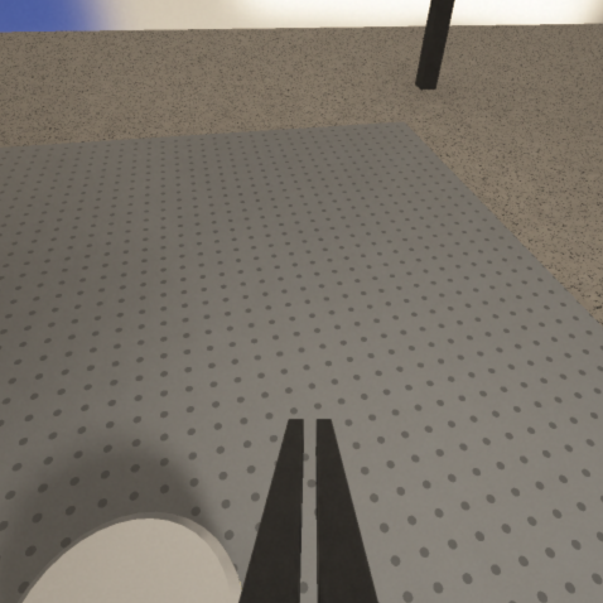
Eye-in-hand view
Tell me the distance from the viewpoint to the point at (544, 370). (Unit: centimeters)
From the lens, the point at (544, 370) is about 28 cm away.
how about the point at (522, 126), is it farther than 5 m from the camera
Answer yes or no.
no
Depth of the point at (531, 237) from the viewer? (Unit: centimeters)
Measured from the camera, the point at (531, 237) is 168 cm away.
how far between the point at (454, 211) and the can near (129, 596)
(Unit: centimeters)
The point at (454, 211) and the can near (129, 596) sit about 38 cm from each other.
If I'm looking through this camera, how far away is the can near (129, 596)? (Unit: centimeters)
The estimated depth of the can near (129, 596) from the camera is 16 cm.
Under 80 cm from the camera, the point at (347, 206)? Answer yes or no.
yes
